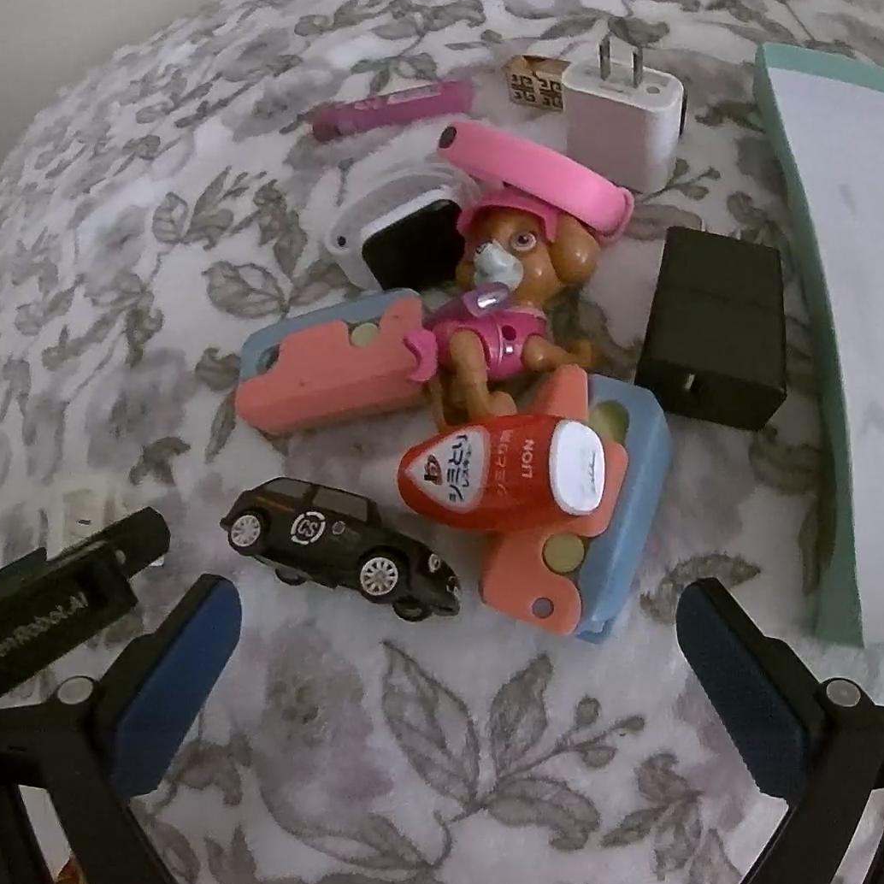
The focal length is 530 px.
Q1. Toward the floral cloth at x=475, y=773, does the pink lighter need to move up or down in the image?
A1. Down.

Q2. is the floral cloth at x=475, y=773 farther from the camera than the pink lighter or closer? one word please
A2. Closer.

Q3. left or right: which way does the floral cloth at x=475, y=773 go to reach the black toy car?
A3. Left.

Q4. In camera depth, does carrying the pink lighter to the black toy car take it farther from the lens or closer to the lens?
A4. Closer.

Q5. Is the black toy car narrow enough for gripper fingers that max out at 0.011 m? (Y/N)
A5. N.

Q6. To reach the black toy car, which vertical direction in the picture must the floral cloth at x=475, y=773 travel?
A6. Up.

